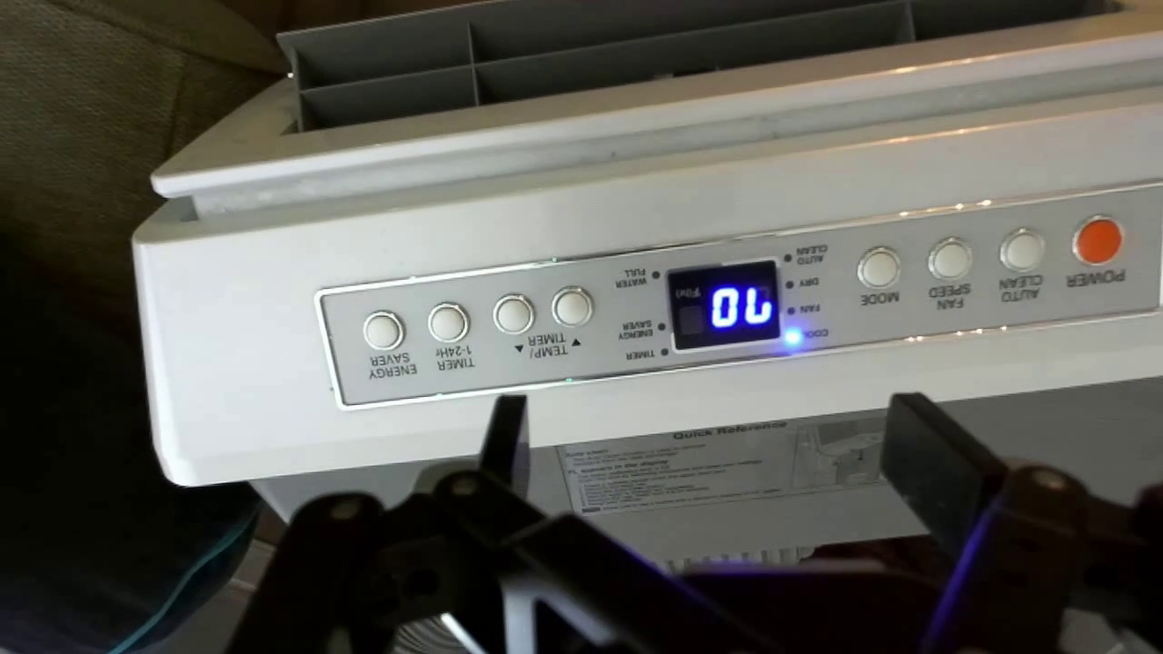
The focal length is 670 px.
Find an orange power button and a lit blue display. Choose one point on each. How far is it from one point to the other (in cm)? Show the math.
Orange power button: pixel (1098, 241), depth ~ 24.2 cm
Lit blue display: pixel (725, 306), depth ~ 25.2 cm
Difference across the image ~ 13.5 cm
Depth difference = 25.2 - 24.2 = 1.0 cm
Total distance = sqrt(difference across the image**2 + depth difference**2) = sqrt(13.5**2 + 1.0**2) = 13.5 cm
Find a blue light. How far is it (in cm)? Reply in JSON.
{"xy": [792, 338], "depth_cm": 25.4}
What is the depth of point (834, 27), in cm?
29.1
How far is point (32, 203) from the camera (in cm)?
36.7
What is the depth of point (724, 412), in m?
0.262
